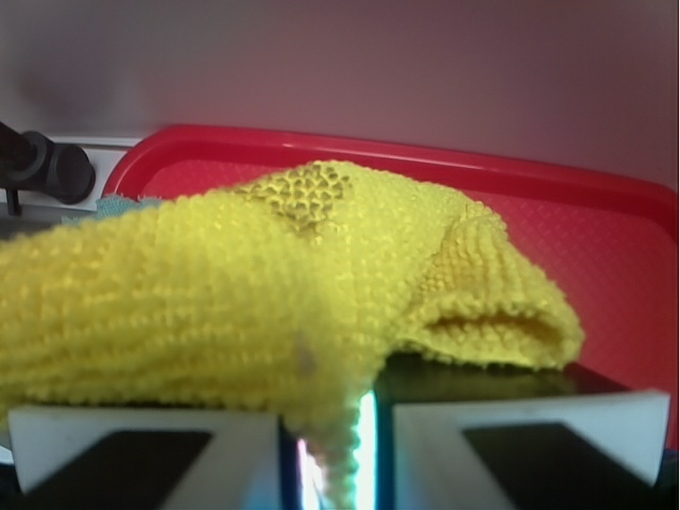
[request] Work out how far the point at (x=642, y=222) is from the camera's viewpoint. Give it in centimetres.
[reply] 23.1
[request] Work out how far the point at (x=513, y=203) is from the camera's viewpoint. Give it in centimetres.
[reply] 23.7
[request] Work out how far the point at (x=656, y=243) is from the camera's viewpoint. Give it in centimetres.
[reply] 22.7
